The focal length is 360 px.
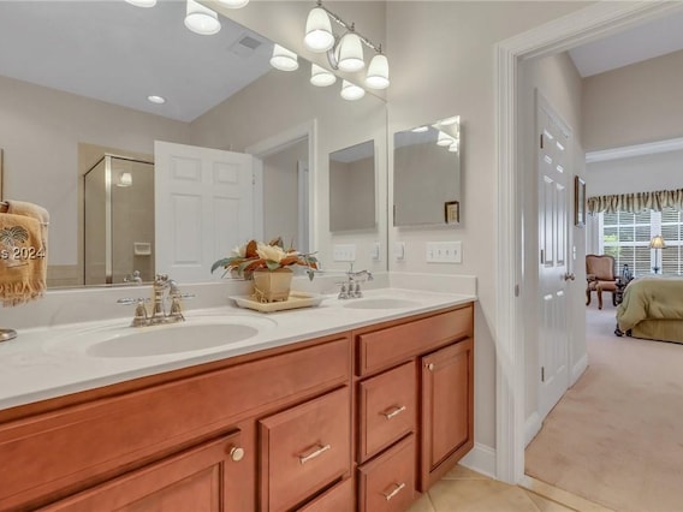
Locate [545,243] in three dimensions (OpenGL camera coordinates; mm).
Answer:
(1289, 80, -2321)

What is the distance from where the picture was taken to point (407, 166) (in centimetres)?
208

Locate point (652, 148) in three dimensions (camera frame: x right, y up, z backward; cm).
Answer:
(527, 183, -625)

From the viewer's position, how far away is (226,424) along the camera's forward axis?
0.83 metres

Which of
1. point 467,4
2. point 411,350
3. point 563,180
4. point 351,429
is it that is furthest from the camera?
point 563,180

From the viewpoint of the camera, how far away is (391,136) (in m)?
2.18

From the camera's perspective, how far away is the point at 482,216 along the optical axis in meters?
1.77

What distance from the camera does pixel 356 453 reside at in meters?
1.17

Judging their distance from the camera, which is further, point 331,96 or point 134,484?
point 331,96

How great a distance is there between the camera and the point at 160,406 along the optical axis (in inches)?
28.5

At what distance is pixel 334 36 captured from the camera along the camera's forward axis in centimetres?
189

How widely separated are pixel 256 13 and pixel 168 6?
382mm

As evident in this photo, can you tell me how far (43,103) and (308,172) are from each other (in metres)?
1.13

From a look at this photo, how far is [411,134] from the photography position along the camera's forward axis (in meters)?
2.06

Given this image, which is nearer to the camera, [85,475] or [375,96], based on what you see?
[85,475]

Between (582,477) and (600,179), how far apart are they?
715 centimetres

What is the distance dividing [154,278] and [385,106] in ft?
5.35

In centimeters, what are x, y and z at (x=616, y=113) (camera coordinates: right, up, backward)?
(243, 126, -325)

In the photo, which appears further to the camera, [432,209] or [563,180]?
[563,180]

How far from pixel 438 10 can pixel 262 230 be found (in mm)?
1517

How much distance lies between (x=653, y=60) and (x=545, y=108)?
1.69 meters

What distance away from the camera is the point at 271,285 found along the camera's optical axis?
1.42 metres

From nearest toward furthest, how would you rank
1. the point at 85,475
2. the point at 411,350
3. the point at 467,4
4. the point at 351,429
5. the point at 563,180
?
the point at 85,475 < the point at 351,429 < the point at 411,350 < the point at 467,4 < the point at 563,180
